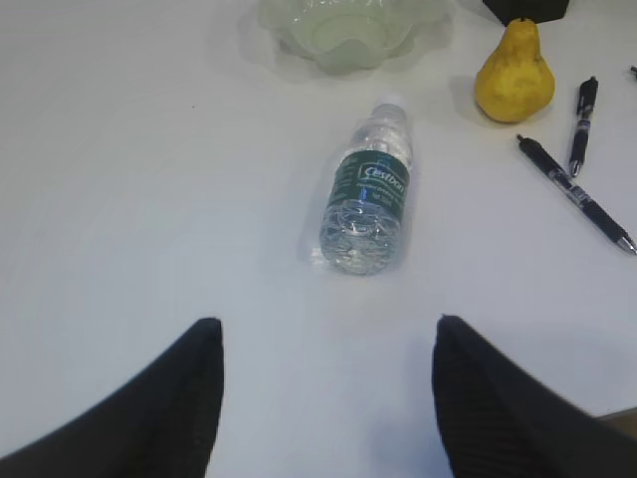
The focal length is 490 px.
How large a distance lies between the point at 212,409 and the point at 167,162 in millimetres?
401

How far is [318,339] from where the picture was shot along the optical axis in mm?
358

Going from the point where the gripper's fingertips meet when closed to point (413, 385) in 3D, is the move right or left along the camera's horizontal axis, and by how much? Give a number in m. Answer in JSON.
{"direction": "right", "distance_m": 0.062}

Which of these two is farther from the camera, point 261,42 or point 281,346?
point 261,42

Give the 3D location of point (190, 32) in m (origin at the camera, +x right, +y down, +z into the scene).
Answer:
(-0.160, -0.239, 0.617)

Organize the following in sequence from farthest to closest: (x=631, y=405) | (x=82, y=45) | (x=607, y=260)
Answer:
(x=82, y=45) → (x=607, y=260) → (x=631, y=405)

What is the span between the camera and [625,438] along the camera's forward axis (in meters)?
0.069

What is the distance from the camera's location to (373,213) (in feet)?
1.159

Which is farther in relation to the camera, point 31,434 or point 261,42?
point 261,42

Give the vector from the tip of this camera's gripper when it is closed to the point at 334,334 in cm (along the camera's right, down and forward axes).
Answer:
(1.0, 5.0, 23.9)

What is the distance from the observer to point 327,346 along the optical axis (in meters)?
0.354

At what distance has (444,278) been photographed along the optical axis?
1.249 feet

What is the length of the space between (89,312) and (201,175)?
0.156 meters

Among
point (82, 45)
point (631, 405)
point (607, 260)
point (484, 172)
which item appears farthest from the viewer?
point (82, 45)

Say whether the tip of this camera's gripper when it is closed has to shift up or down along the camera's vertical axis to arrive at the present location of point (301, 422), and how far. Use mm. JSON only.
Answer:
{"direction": "down", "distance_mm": 99}

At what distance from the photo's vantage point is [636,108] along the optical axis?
1.584 feet

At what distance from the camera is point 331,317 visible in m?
0.367

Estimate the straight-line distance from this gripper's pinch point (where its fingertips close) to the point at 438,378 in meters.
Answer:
0.027

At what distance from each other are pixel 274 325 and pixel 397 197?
5.28 inches

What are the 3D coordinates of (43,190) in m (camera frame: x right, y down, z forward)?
(-0.259, -0.030, 0.464)

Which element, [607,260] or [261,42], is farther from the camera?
[261,42]

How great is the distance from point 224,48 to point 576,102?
394mm

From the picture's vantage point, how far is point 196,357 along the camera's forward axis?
98 mm

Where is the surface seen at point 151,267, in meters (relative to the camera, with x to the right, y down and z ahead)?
(-0.137, 0.036, 0.404)

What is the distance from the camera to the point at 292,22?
0.592 meters

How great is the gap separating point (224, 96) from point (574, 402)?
0.429 metres

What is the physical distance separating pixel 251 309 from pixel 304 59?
0.322 m
